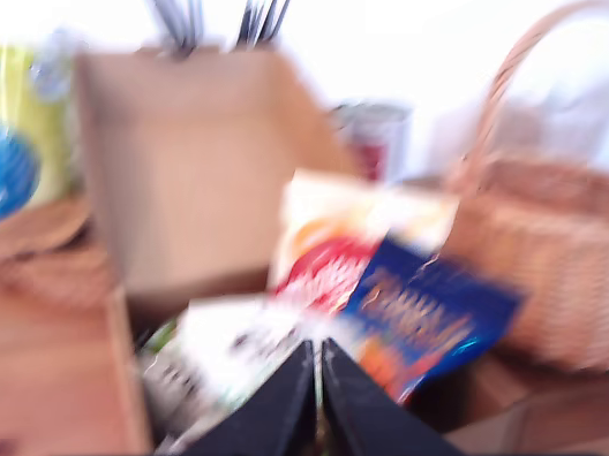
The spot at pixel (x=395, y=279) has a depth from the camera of 14 inches.
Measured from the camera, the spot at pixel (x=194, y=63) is 21 inches away.
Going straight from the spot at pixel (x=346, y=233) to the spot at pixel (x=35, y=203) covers 15 inches.
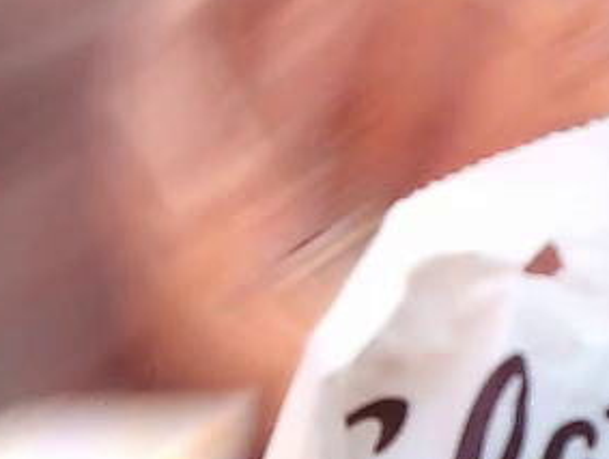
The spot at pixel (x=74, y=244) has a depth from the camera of 15 inches.
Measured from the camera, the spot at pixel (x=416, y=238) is 4 inches away.
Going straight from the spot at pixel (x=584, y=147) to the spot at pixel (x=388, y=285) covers 1 inch.
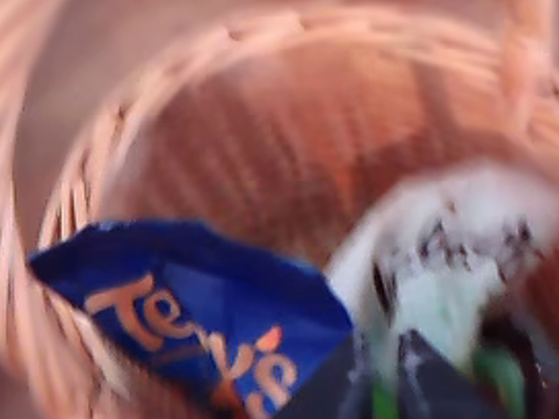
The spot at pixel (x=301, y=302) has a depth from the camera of 9 inches.
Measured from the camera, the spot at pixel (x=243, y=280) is 10 inches away.
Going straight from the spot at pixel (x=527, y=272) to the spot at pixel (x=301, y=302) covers 5 inches.
